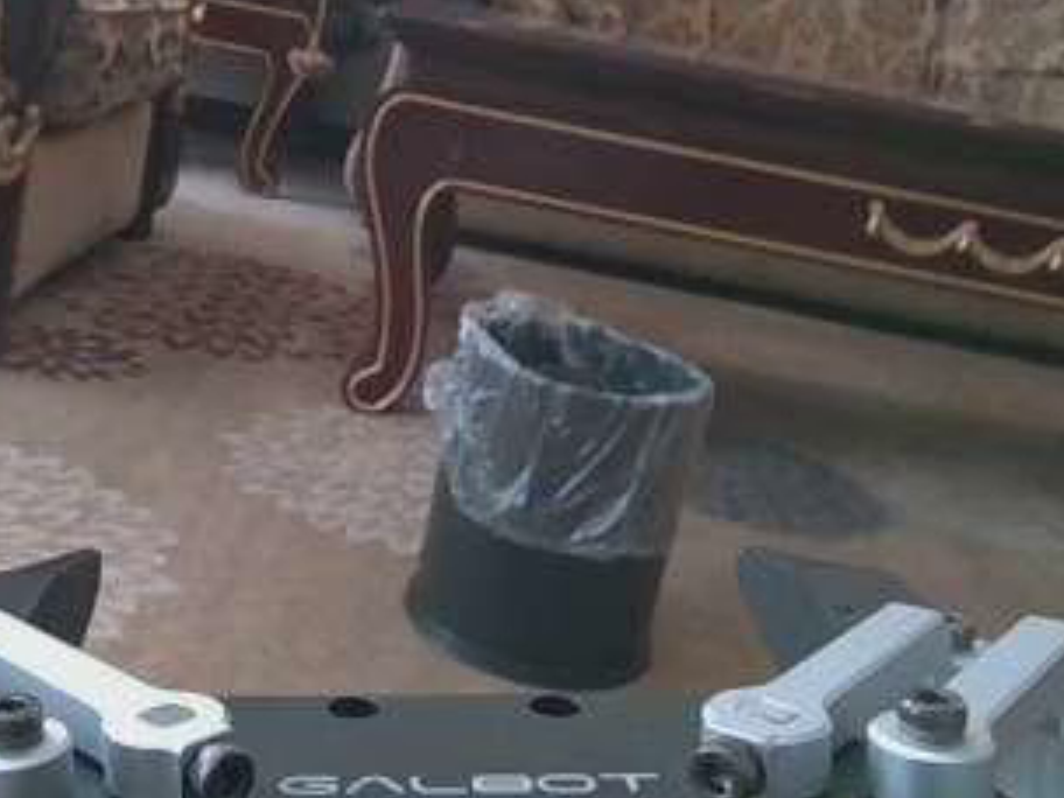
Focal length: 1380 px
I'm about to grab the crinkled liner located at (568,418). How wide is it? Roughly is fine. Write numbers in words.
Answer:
Twenty-four centimetres.
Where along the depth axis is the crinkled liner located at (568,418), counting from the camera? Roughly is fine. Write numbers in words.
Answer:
One hundred eleven centimetres.
